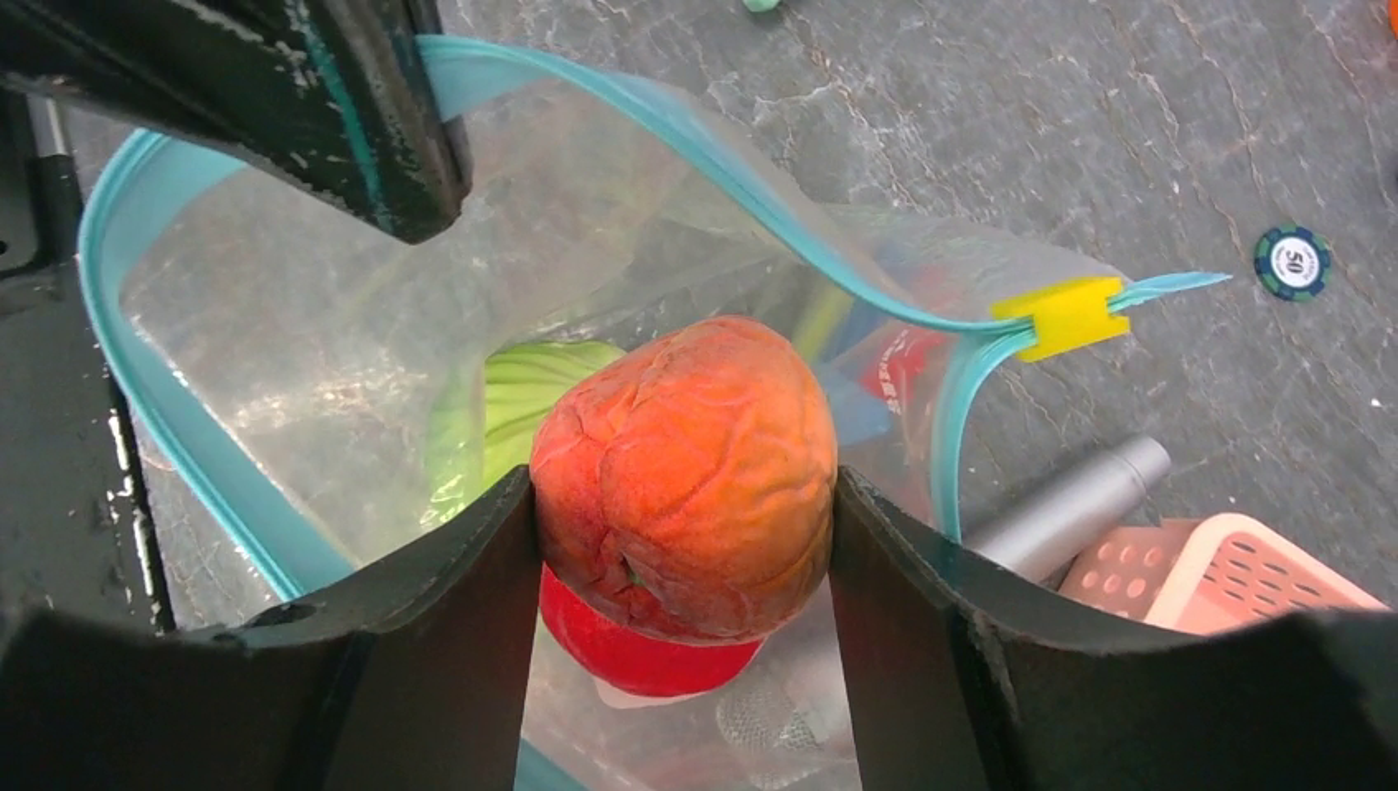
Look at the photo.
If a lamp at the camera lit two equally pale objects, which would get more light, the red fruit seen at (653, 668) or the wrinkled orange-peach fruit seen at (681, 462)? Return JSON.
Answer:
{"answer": "the wrinkled orange-peach fruit"}
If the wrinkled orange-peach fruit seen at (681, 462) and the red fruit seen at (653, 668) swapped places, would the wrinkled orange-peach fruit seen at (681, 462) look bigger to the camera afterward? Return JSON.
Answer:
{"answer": "no"}
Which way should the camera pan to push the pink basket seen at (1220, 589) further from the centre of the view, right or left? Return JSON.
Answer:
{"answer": "left"}
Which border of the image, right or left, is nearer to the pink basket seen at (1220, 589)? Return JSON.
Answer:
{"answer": "right"}
